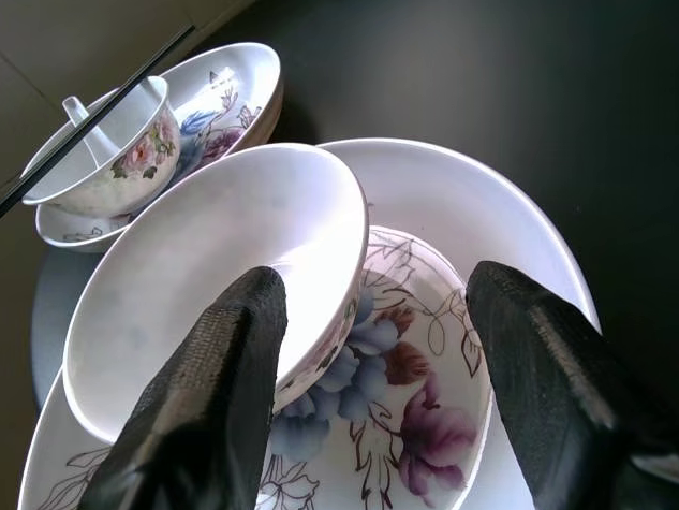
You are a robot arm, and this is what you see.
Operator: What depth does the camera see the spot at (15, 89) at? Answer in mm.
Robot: 439 millimetres.
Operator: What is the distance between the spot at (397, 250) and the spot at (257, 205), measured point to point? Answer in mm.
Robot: 68 millimetres.
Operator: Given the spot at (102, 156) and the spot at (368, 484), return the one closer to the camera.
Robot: The spot at (368, 484).
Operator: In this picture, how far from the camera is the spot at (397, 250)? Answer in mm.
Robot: 195 millimetres.
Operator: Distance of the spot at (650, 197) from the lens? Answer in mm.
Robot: 159 millimetres.
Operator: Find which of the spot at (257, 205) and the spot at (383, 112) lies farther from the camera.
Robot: The spot at (383, 112).
